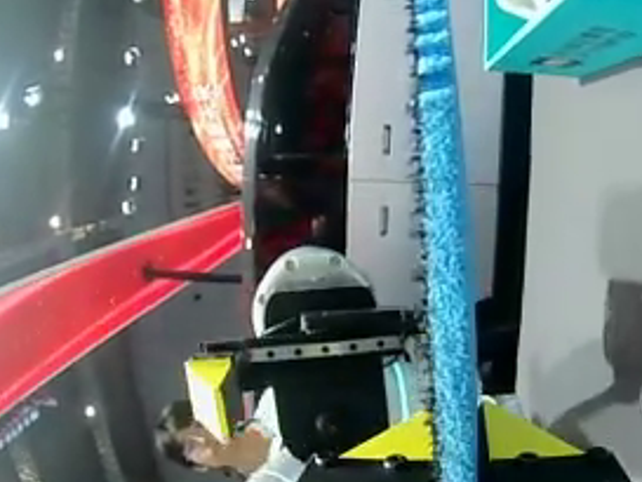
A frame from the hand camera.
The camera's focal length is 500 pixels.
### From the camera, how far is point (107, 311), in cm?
About 576.2cm.

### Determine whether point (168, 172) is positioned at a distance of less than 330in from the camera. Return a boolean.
True

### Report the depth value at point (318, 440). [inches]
I'd estimate 11.1in.

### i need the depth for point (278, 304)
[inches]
Approximately 11.4in.

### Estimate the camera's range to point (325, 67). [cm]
Looks like 261.5cm.

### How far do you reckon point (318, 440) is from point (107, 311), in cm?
About 615.2cm.

